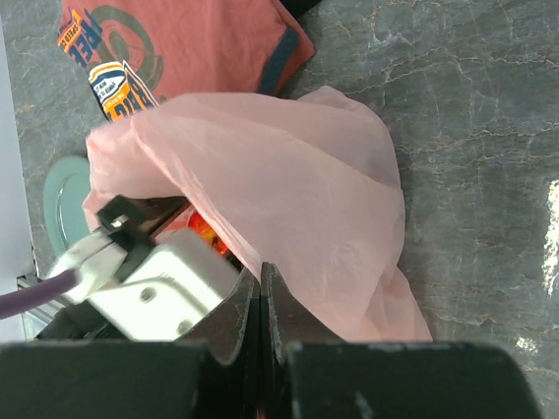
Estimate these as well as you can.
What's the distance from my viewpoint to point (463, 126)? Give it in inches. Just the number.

11.8

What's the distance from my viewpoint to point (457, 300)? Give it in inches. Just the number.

12.9

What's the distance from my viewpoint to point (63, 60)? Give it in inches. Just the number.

21.3

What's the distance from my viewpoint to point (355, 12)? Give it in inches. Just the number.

12.7

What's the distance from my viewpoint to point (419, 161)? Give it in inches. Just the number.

12.6

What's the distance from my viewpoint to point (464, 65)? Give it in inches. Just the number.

11.4

